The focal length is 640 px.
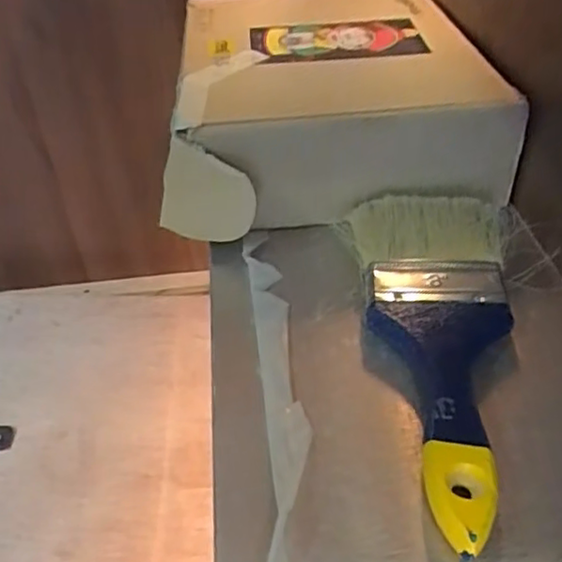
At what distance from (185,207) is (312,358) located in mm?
123

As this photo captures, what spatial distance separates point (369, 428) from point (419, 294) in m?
0.079

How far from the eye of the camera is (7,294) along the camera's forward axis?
803mm

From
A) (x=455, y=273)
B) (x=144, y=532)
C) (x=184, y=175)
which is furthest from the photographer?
(x=144, y=532)

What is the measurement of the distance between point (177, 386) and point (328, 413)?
15.73 inches

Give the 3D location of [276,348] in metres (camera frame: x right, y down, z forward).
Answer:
(-0.002, 0.035, 0.334)

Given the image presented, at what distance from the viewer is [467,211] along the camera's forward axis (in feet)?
1.226

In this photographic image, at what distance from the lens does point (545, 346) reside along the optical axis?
1.064 feet

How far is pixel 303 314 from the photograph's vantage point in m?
0.349

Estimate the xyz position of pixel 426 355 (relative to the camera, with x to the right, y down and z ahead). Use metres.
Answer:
(0.069, 0.036, 0.304)

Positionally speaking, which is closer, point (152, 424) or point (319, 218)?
point (319, 218)

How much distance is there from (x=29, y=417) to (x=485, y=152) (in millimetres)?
500

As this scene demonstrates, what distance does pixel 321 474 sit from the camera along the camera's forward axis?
0.271 meters

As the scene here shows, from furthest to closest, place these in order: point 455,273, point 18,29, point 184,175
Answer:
point 18,29
point 184,175
point 455,273

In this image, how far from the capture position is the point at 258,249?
1.294ft

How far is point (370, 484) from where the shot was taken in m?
0.267

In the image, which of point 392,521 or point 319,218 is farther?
point 319,218

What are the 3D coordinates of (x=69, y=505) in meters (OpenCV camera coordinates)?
(-0.192, 0.203, 0.568)

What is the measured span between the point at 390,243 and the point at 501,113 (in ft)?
0.312

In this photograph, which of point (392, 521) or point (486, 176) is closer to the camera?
point (392, 521)

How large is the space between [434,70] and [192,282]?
0.475 meters

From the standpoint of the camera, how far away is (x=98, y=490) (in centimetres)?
58.0

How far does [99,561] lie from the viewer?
0.527 m
